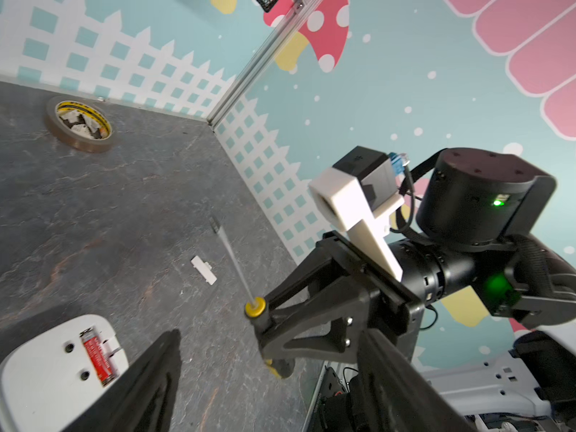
| L/R offset from the gripper to the battery | 186mm to the left |
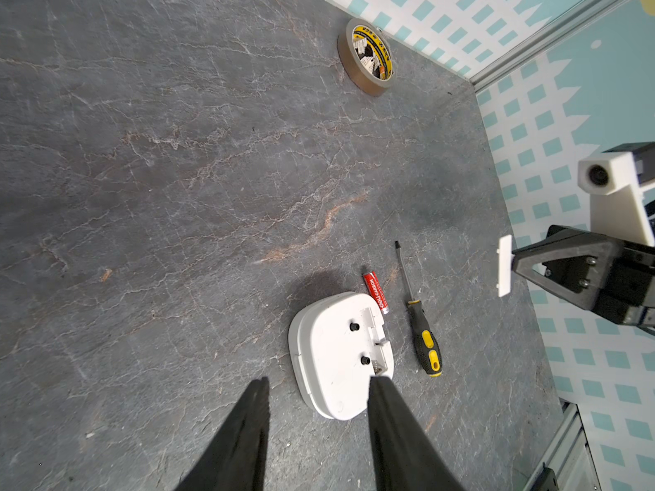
| L/R offset from the gripper to the black-and-yellow screwdriver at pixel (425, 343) | 132mm to the right |
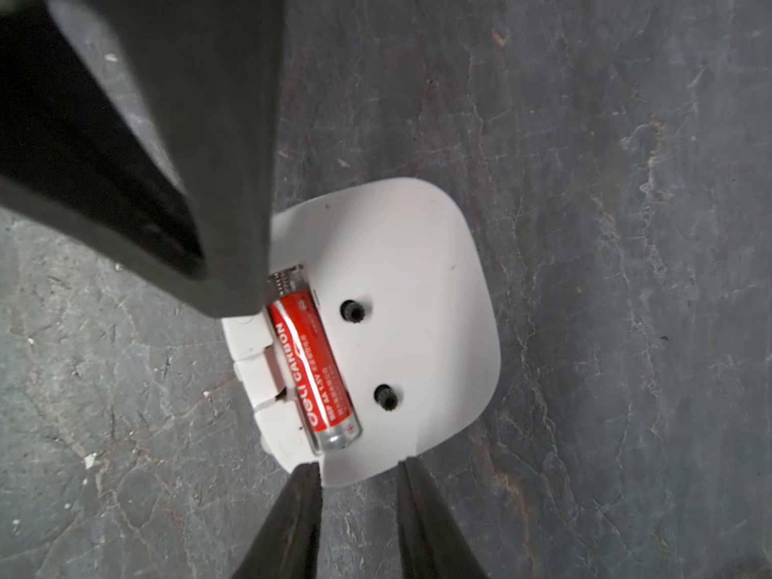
| L/R offset from the gripper to the battery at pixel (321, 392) | 14mm to the left |
